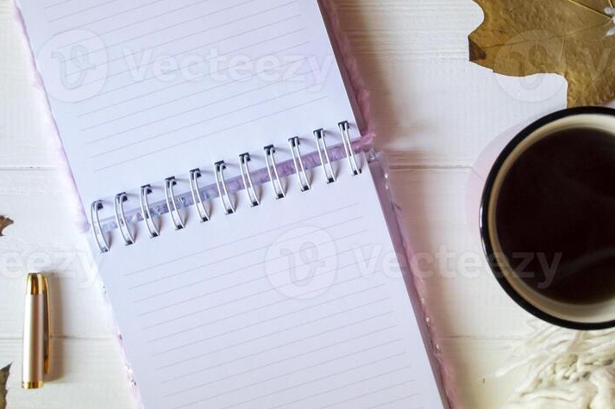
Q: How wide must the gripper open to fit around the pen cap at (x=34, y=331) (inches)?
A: 0.5 in
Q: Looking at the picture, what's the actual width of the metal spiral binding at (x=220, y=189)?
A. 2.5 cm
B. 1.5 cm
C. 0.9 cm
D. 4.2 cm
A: A
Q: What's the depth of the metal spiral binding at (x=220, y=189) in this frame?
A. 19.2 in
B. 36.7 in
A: A
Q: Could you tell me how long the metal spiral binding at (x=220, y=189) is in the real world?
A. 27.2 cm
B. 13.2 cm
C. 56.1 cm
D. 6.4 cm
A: B
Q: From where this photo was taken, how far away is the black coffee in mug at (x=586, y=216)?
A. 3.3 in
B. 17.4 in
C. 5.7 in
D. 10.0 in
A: B
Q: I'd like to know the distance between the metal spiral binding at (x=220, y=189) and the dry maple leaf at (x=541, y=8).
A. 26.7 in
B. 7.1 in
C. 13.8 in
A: B
